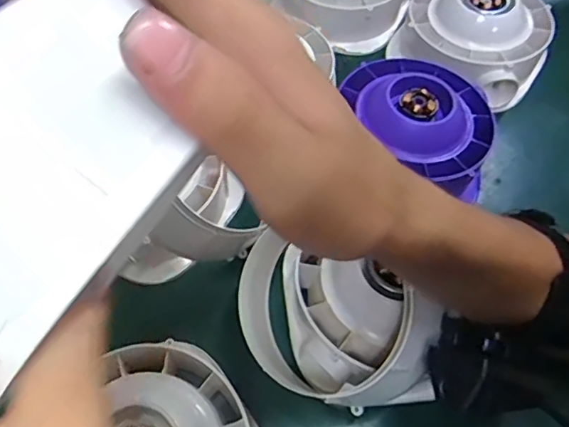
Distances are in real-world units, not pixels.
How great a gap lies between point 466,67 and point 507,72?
3.4cm

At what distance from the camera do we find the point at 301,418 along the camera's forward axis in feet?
1.217

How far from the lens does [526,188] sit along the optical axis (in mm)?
481

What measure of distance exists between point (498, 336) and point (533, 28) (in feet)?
1.106

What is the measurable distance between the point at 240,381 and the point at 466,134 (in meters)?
0.257

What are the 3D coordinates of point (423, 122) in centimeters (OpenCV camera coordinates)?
(10.6, -7.2, 42.3)

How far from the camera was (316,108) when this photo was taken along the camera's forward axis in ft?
0.487

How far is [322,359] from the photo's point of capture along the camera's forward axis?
1.155 feet

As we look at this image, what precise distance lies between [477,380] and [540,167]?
279 millimetres

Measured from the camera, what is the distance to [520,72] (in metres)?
0.484

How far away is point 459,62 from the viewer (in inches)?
19.09

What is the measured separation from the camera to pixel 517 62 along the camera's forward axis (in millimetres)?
478

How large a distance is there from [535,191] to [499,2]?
0.567ft

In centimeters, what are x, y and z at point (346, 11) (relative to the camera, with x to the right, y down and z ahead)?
(5.9, -20.1, 52.0)

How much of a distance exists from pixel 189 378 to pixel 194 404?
4.6 cm

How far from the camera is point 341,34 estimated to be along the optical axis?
545mm

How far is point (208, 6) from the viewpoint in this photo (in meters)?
0.135

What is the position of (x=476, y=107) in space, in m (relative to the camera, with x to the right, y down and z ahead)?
(0.156, -0.089, 0.452)
